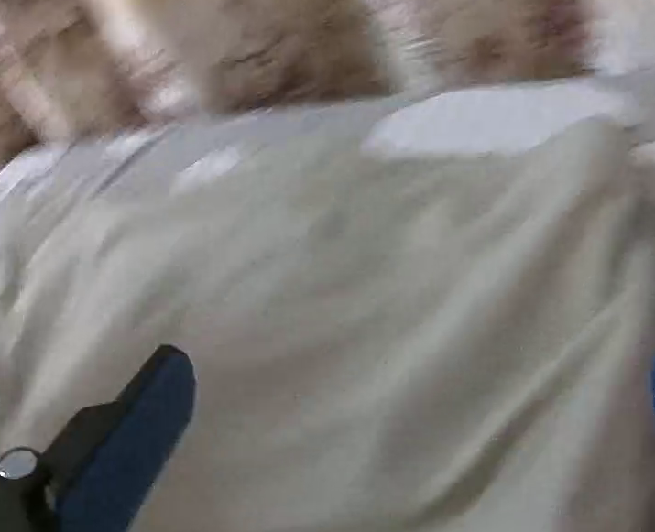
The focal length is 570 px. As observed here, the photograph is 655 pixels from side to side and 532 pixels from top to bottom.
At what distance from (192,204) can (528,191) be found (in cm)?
16.3

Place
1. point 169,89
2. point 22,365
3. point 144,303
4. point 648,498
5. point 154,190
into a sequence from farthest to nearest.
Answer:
1. point 169,89
2. point 154,190
3. point 22,365
4. point 144,303
5. point 648,498

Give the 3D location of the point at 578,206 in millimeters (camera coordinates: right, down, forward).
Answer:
(100, -22, 210)

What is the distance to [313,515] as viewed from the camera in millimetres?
178

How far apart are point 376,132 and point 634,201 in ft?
0.684

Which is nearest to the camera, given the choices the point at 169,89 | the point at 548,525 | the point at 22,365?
the point at 548,525

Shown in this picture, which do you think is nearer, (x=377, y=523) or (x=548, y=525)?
(x=548, y=525)

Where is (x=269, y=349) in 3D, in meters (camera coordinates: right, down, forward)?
(-0.023, 0.032, 0.216)

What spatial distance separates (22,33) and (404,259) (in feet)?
1.817

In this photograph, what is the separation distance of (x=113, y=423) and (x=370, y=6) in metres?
0.485

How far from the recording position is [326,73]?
0.563 m

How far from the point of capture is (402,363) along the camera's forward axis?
7.58 inches

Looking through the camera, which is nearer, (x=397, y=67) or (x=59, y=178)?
(x=397, y=67)

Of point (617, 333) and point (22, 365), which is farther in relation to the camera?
point (22, 365)

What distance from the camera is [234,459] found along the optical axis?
0.649ft

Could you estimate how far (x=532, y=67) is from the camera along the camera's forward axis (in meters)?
0.455

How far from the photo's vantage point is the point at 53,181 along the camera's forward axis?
1.817 ft

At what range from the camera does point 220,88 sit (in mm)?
505

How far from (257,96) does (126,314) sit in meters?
0.332

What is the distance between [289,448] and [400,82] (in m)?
0.403

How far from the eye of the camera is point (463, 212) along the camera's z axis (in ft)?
0.766

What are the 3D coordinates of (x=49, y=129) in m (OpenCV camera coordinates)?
(-0.350, -0.153, 0.626)

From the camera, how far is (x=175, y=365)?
115mm
